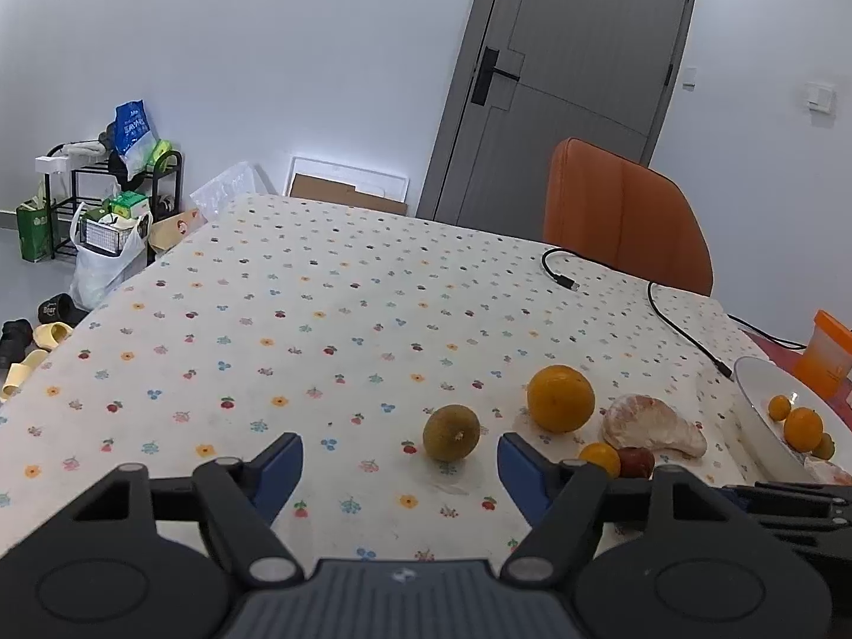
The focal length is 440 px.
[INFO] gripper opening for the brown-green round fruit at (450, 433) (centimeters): 2.5
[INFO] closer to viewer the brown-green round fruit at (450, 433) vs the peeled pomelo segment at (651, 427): brown-green round fruit
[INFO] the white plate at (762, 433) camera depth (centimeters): 23.0
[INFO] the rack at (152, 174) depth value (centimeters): 137.9
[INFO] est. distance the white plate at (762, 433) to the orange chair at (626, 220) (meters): 0.575
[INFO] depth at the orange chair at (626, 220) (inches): 28.0
